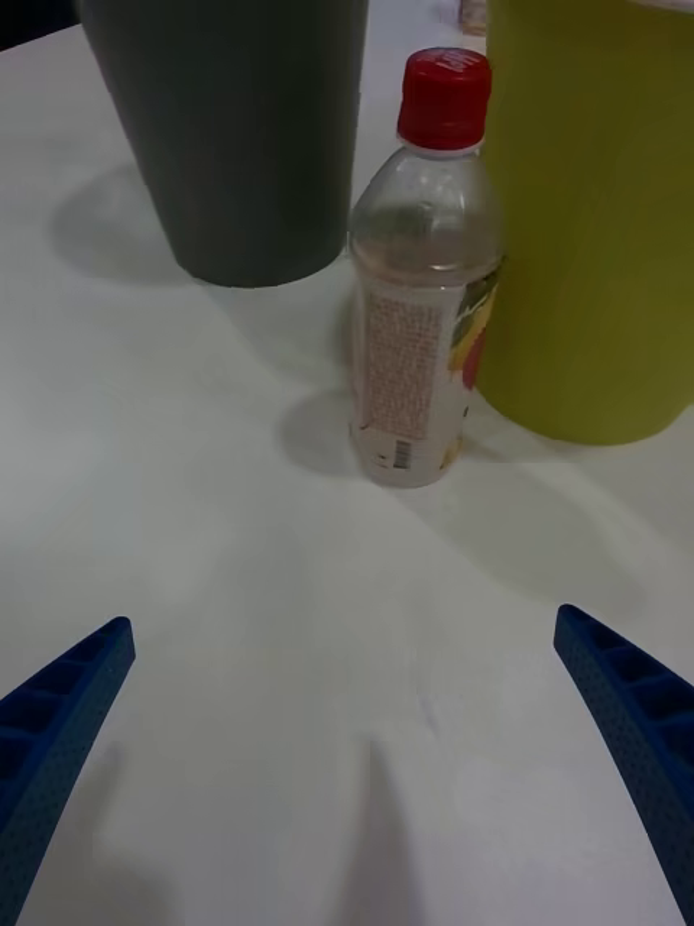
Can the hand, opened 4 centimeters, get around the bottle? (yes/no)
No.

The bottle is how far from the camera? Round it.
22 centimeters.

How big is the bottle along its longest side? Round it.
21 centimeters.

